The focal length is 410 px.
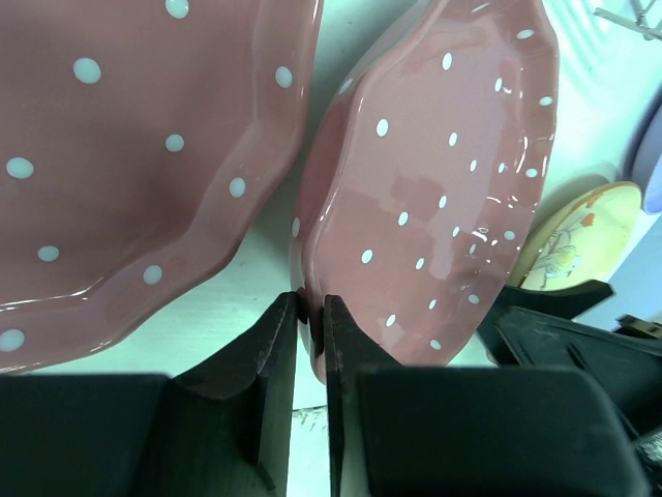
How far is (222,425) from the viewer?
4.9 cm

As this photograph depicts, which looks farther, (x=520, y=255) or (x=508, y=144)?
(x=520, y=255)

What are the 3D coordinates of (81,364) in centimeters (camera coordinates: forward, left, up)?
(16.5, 10.2, -4.5)

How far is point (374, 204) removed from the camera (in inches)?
7.65

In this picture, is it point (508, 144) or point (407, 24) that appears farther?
point (508, 144)

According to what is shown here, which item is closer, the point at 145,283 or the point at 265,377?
the point at 265,377

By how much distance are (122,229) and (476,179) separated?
189 millimetres

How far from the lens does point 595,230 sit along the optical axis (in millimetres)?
388

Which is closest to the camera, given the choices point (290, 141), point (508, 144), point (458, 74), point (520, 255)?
point (290, 141)

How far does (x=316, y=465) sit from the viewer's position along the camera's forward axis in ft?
1.148

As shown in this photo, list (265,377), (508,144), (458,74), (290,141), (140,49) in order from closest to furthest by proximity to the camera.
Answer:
(265,377)
(140,49)
(290,141)
(458,74)
(508,144)

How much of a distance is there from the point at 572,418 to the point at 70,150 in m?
0.132

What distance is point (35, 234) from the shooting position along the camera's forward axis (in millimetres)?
121

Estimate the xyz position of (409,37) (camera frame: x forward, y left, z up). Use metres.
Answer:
(0.140, -0.029, 0.076)

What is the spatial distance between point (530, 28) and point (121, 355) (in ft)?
0.791

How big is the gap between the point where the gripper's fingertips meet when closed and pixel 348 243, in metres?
0.046

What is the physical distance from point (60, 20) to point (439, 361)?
0.234 m

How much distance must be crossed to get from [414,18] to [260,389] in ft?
0.451

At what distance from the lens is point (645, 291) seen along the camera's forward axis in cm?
57.9

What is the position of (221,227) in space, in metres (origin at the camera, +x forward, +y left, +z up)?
(0.148, 0.038, 0.010)

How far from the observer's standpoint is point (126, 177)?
5.01 inches

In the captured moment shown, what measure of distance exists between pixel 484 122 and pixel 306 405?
8.53 inches

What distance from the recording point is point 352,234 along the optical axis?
0.617 feet

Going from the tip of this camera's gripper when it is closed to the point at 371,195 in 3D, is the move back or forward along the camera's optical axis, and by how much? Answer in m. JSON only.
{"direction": "forward", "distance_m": 0.042}

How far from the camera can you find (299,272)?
0.463 ft

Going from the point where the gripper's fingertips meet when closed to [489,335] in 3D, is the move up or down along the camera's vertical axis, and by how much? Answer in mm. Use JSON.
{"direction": "down", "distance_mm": 43}

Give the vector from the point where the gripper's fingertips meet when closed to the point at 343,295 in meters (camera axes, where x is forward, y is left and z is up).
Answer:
(0.042, -0.014, -0.002)
